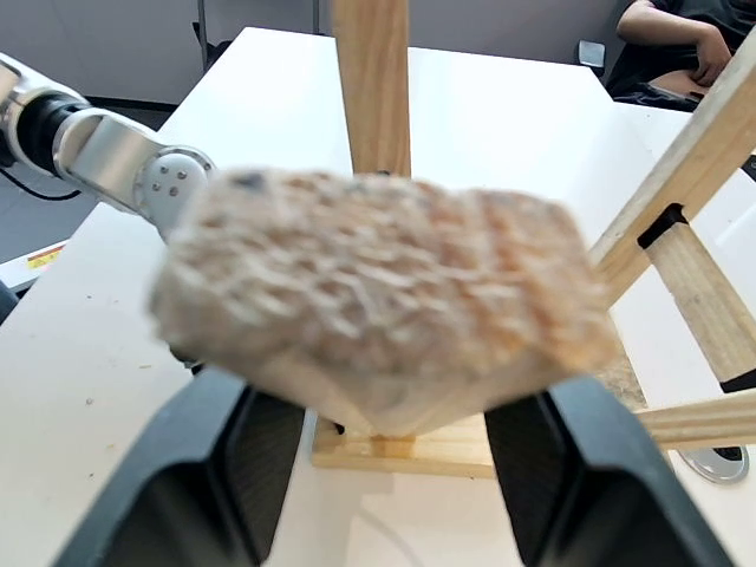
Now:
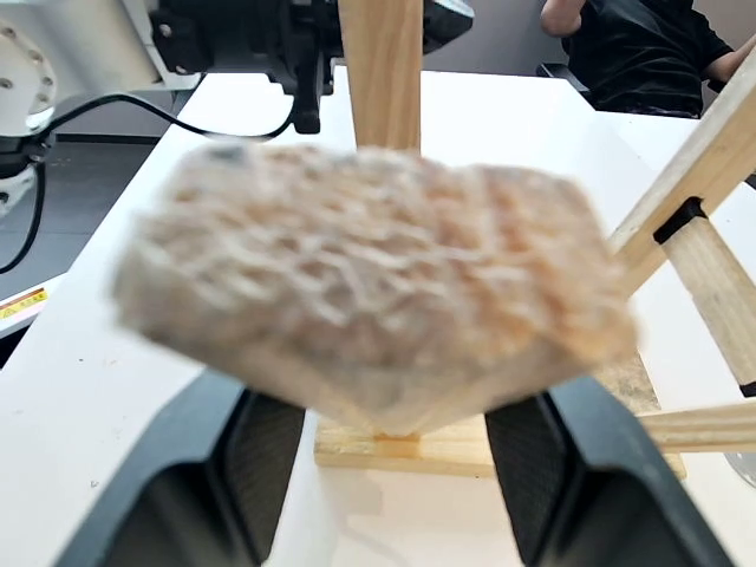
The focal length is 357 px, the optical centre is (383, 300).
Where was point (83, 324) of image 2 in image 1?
[88, 277]
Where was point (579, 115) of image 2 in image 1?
[594, 106]
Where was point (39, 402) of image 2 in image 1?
[44, 342]
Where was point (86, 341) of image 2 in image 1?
[90, 293]
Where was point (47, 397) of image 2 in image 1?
[52, 339]
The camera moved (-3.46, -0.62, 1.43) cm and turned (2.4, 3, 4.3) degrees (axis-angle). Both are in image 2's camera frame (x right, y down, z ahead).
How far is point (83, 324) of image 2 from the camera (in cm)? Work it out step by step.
In image 1: (88, 277)
Lens distortion: small
With the camera's turn undone = (88, 277) rotated by (-2.4, -3, -4.3) degrees = (55, 315)
Shift in x = 55 - 83 = -28 px
Pixels from centre = 55 - 383 = -328 px
Depth = (focal length * move right - pixels from centre * move ahead) / shift = (357 * (-3.46) - (-328) * 1.43) / (-28) = (-1235.22 - (-469.04)) / (-28) = -766.18 / (-28) = 27.4 cm
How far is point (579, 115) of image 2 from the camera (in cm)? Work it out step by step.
In image 1: (594, 106)
Lens distortion: small
With the camera's turn undone = (594, 106) rotated by (-2.4, -3, -4.3) degrees = (552, 116)
Shift in x = 552 - 579 = -27 px
Pixels from centre = 552 - 383 = 169 px
Depth = (focal length * move right - pixels from centre * move ahead) / shift = (357 * (-3.46) - 169 * 1.43) / (-27) = (-1235.22 - 241.67) / (-27) = -1476.89 / (-27) = 54.7 cm
